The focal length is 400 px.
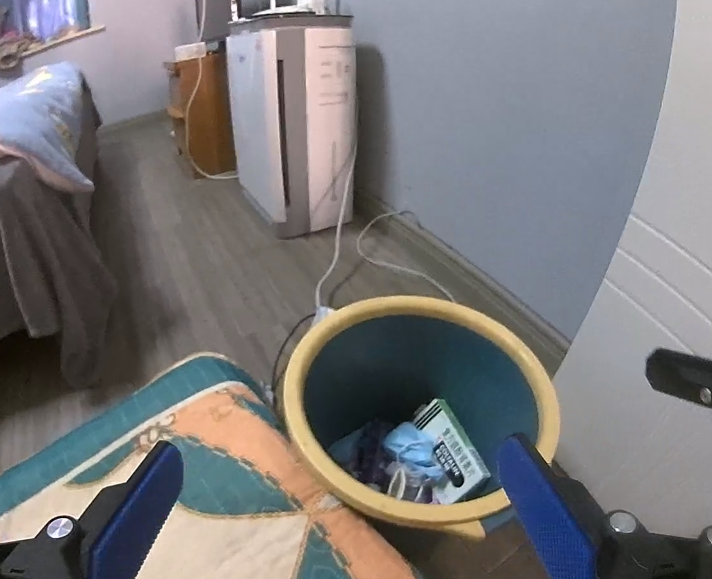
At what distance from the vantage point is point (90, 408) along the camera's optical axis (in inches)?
22.84

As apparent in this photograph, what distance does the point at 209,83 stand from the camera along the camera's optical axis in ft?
4.029

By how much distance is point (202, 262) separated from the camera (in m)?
0.954

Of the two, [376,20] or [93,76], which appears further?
[93,76]

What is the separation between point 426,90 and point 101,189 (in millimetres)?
1416

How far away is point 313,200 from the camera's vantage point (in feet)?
3.360

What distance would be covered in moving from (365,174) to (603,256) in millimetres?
711

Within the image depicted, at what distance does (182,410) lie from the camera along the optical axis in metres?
0.331

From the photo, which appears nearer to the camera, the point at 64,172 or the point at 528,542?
the point at 528,542

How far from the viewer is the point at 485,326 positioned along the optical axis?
16.18 inches

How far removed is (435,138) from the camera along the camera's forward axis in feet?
2.659

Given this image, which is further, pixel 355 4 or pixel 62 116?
pixel 355 4

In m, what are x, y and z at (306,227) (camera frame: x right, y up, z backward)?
(-0.133, 0.171, -1.058)

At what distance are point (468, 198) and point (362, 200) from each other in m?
0.406

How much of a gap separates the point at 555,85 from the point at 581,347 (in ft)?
1.354

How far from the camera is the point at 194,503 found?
264 millimetres

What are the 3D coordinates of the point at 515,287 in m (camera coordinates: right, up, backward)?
(0.321, 0.008, -0.749)

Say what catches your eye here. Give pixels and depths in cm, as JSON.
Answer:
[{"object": "blue face mask", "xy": [410, 448], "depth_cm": 43.1}, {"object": "white appliance", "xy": [298, 121], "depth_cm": 87.6}]
